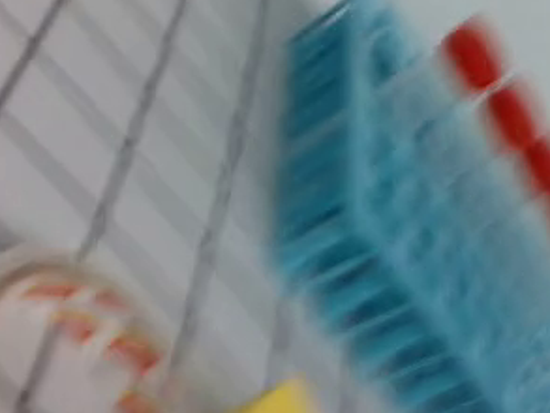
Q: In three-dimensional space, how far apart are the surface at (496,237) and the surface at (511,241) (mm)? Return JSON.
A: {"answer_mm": 8}
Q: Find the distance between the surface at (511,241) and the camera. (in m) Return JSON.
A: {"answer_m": 0.539}
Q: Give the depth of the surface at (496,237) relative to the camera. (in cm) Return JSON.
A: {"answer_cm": 53.7}
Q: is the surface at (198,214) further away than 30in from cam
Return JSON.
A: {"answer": false}
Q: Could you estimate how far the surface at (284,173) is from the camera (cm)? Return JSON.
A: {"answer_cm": 52.1}
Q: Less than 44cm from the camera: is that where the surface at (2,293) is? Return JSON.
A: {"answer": true}
